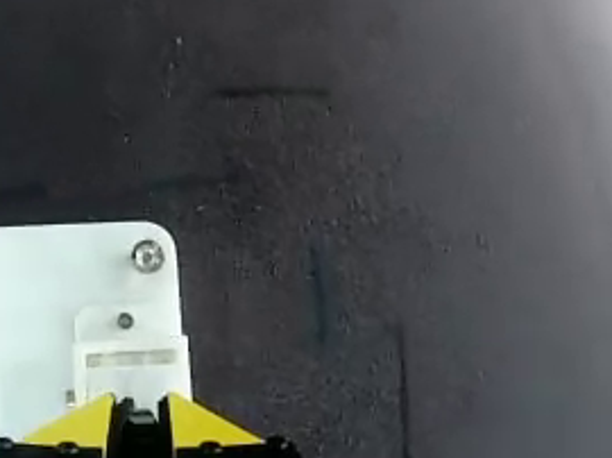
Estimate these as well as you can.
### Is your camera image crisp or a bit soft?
The image is a bit soft and blurry.

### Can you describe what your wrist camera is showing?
I see a dark, scuffed surface with a few black marks, a white plate with screws at the left, and yellow and black gripper parts along the bottom edge.

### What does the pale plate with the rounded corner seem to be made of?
It looks like smooth white plastic or painted metal.

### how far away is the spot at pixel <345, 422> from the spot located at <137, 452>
Roughly 8.2 cm

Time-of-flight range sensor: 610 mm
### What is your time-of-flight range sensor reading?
The time-of-flight range sensor reads 610 mm.

